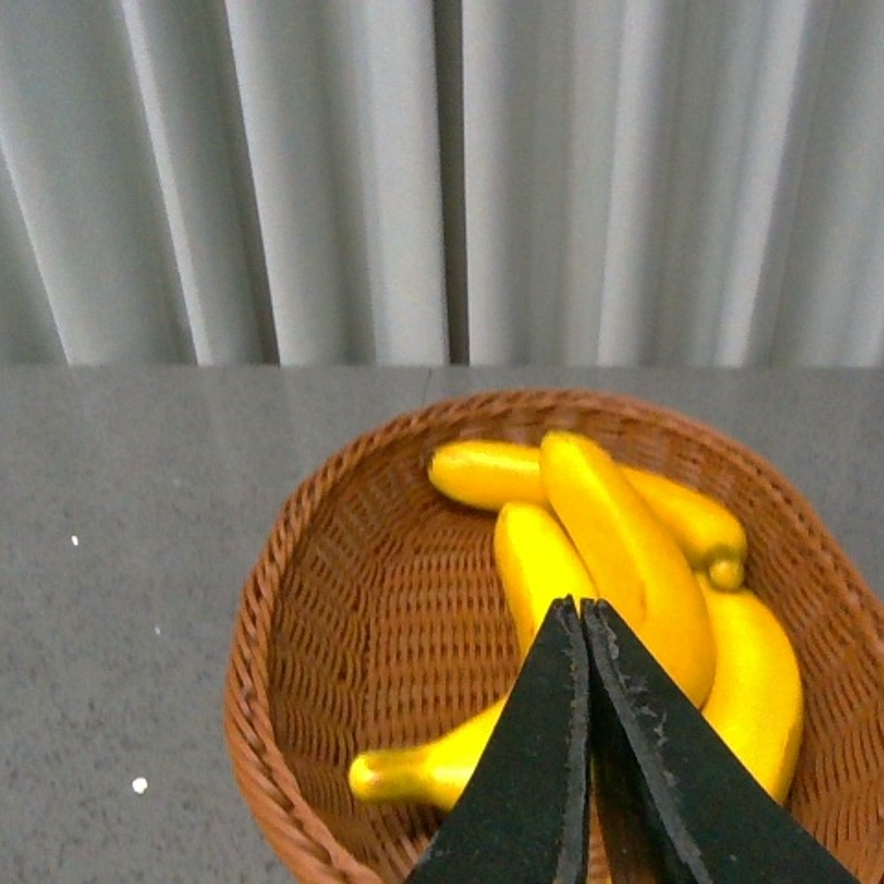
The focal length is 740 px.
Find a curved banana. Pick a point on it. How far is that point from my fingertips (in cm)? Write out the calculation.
Where the fingertips would meet: pixel (552, 615), depth ≈ 10.0 cm
Curved banana: pixel (754, 709), depth ≈ 27.7 cm
Forward = object depth - fingertip depth = 27.7 - 10.0 = 17.7 cm
Right of the fingertips ≈ 9.1 cm
Down from the fingertips ≈ 7.6 cm
Total distance = sqrt(forward^2 + right^2 + down^2) = sqrt(17.7^2 + 9.1^2 + 7.6^2) = 21.3 cm
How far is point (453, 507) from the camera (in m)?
0.45
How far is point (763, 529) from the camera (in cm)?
37.3
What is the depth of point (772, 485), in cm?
37.8
